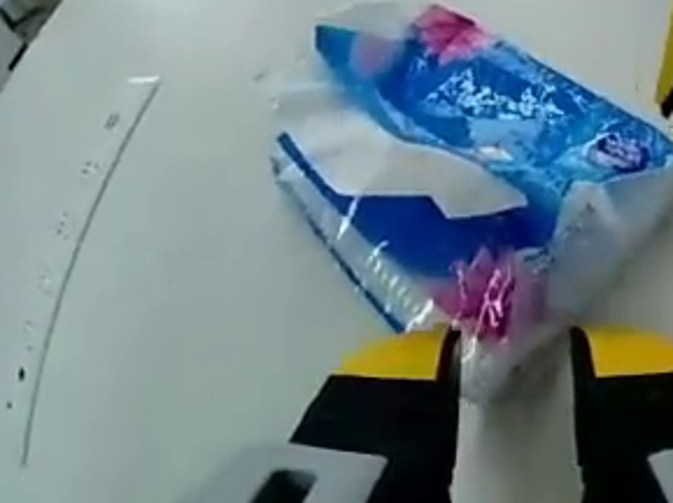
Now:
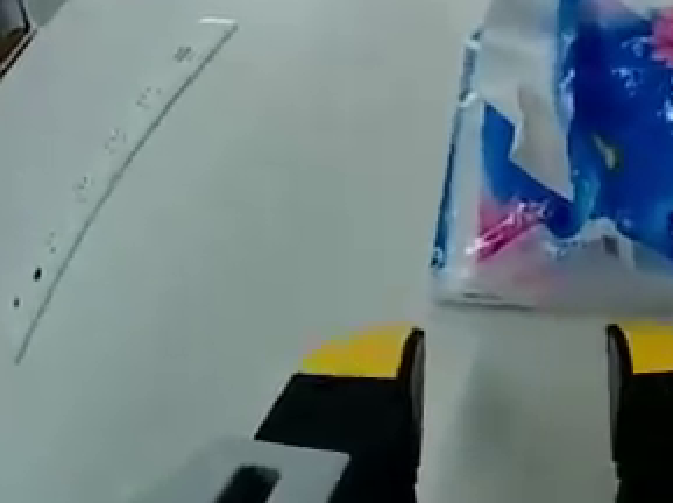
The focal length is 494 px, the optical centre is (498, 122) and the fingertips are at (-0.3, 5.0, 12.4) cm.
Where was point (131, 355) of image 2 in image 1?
[119, 438]
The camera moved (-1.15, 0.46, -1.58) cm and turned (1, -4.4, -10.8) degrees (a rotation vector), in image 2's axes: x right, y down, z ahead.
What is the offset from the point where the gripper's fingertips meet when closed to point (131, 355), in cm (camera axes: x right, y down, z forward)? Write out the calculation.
Match in image 1: (119, 438)
Lens distortion: too large to triangulate
Depth ~ 16.7 cm
Right of the camera ~ -17.6 cm
Down from the camera ~ 11.1 cm
Offset = (right, down, depth) - fingertips = (-17.6, 11.1, 16.7) - (-0.3, 5.0, 12.4) = (-17.3, 6.1, 4.3) cm
Would closing now pinch that exact spot? no
